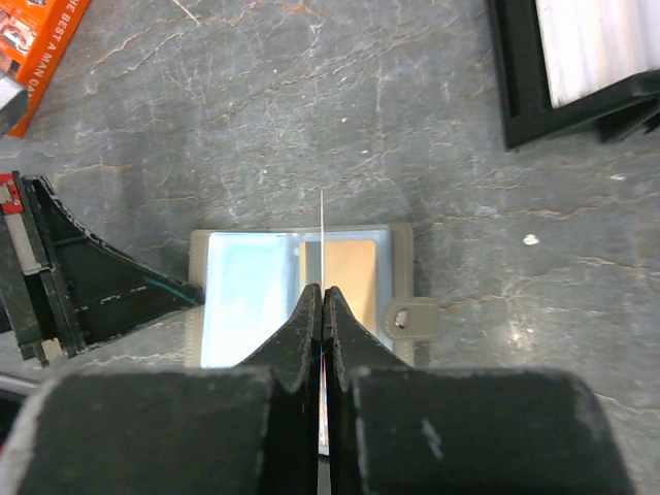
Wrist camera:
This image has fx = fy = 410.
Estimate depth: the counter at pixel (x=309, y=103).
About 27.1 centimetres from the camera.
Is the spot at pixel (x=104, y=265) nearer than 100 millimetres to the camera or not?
No.
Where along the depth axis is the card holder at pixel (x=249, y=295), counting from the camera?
Somewhere near 27.0 centimetres.
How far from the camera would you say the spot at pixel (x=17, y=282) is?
That's 19.5 centimetres.
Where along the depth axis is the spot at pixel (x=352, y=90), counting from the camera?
Maybe 26.3 centimetres.
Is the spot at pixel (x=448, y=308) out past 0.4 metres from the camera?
No.
